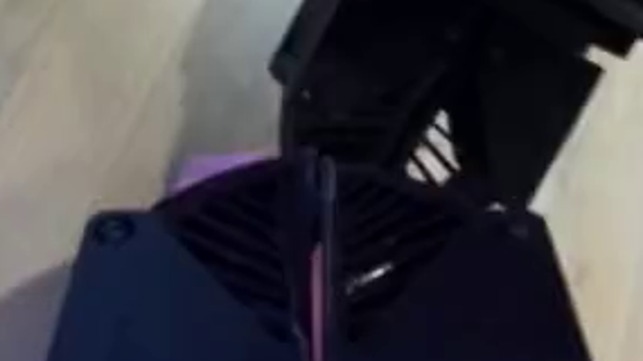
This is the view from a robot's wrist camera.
[INFO] the surface at 630,353 z distance from camera: 44.1 cm
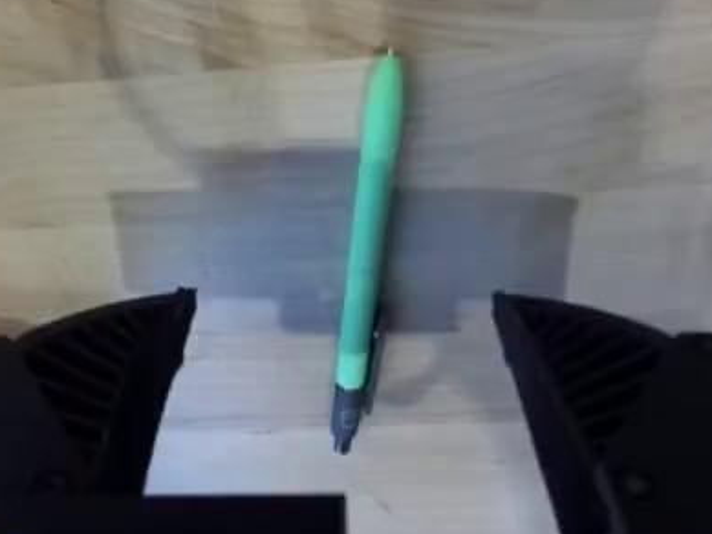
[INFO] the surface at 495,470 z distance from camera: 26.5 cm
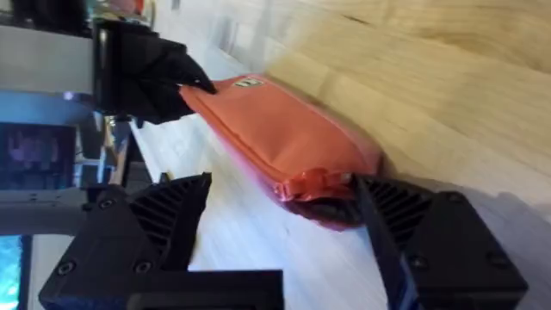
[INFO] the surface at 349,172 z distance from camera: 20.9 cm
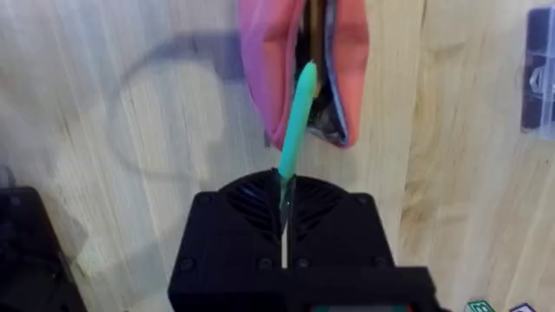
[INFO] the surface at 113,86 z distance from camera: 28.4 cm
